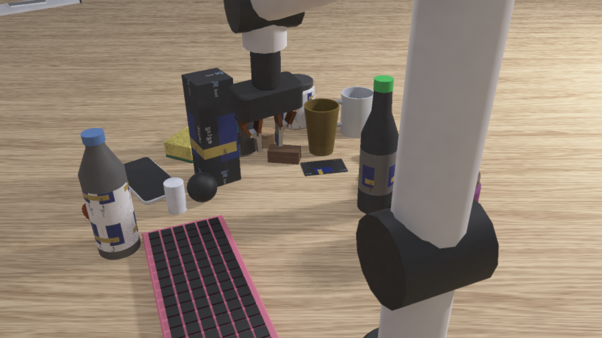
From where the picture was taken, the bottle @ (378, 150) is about 78.2 centimetres away.
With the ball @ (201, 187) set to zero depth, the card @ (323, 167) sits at 13.4 centimetres.
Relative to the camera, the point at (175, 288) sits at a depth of 67.8 centimetres.
